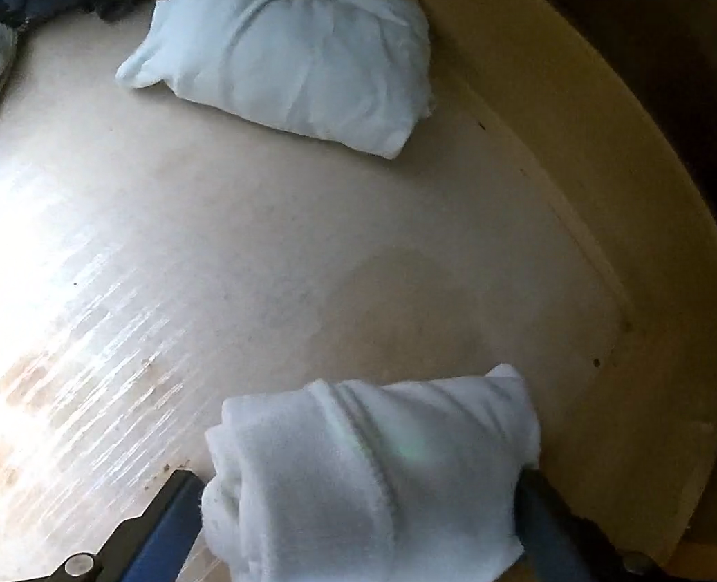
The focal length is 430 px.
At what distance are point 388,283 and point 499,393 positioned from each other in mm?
48

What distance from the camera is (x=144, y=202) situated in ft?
0.381

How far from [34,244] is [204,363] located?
0.226ft

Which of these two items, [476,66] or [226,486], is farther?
[476,66]

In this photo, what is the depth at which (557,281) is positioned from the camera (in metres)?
0.149

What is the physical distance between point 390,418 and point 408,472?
0.041 feet

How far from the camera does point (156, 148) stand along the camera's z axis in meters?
0.121

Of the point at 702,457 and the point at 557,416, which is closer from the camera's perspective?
the point at 702,457

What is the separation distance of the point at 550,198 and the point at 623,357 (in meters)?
0.069

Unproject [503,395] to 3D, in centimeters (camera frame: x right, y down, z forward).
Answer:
(3.8, 2.6, 10.5)

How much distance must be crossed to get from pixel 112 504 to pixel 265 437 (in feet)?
0.192

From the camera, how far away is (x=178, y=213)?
0.388ft

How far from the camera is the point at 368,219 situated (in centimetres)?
13.4

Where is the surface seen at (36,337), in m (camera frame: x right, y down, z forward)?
(-0.094, 0.009, 0.098)

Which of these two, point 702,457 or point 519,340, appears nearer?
point 702,457

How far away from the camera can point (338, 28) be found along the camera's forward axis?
114mm

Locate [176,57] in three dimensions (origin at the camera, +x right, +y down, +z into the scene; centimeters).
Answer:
(-5.4, -7.4, 10.8)

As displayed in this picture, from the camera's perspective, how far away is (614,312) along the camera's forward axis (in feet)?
0.506

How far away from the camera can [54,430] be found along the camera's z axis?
9.3cm

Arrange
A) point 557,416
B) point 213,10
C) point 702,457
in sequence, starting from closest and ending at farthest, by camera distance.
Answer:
point 702,457, point 213,10, point 557,416

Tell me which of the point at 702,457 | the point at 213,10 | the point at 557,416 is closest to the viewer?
the point at 702,457

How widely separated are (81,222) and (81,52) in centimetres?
8.0

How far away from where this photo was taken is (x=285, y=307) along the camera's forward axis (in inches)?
4.72
